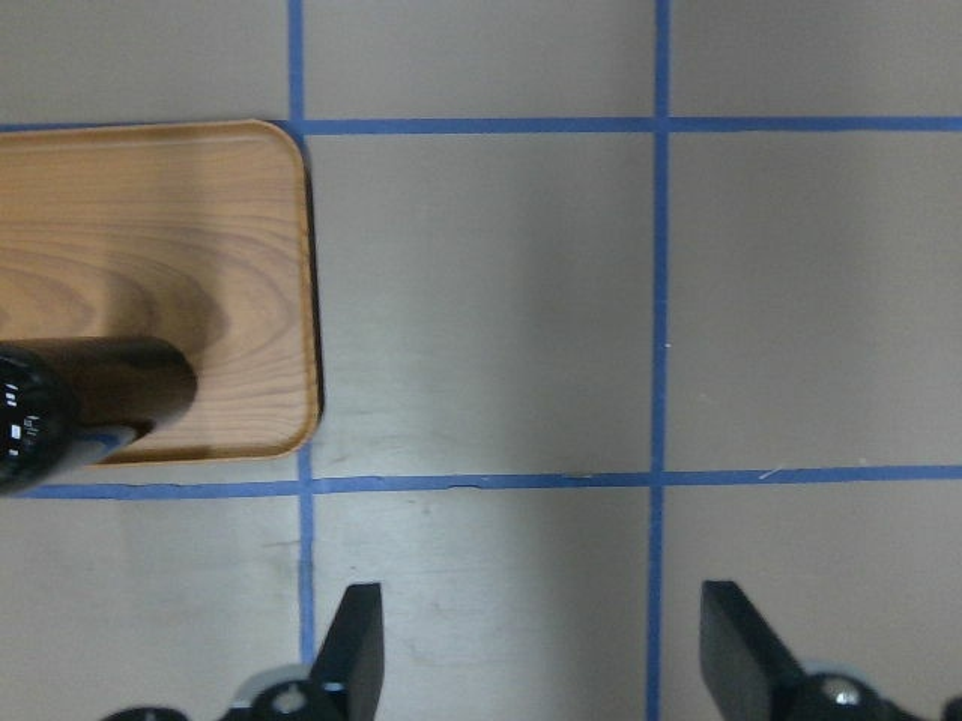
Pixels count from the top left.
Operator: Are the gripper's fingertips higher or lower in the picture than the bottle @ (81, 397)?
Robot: In the picture, the gripper's fingertips appear lower than the bottle @ (81, 397).
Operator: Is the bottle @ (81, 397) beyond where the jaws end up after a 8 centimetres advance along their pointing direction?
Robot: yes
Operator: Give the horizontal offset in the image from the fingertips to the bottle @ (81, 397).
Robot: That's 209 millimetres left.
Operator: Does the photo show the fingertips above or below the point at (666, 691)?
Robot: In the photo, the fingertips are above the point at (666, 691).
